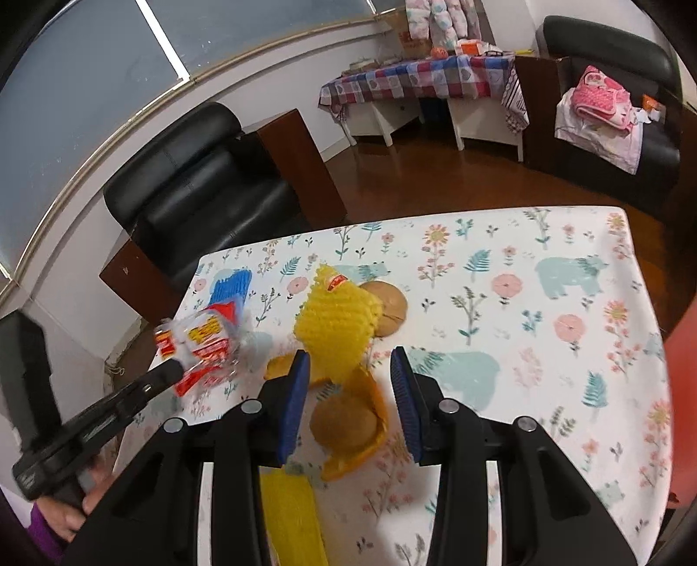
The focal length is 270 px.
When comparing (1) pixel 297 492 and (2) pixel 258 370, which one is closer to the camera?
(1) pixel 297 492

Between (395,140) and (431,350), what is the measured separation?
6.034 ft

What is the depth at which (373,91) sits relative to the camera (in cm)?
128.3

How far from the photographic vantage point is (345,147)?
1.874m

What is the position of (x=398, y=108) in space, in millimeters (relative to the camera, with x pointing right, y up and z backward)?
(334, 1177, -1522)

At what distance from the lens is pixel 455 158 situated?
4.096 feet

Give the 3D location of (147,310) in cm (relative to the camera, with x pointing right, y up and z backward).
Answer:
(-71.4, -9.3, -75.6)

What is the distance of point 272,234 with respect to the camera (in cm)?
94.5

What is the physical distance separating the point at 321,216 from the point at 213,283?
2.650 ft

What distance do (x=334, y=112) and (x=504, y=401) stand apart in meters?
1.983

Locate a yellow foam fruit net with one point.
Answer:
[338, 325]

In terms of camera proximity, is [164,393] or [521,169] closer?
[164,393]

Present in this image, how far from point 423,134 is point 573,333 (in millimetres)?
1811

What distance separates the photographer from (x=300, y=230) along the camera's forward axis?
103.0cm

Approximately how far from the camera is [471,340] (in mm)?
161

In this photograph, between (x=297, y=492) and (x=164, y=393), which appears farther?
(x=164, y=393)

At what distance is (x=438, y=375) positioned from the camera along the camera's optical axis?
0.511 feet

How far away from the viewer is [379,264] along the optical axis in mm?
233

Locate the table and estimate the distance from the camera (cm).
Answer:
(545, 331), 14.0 cm
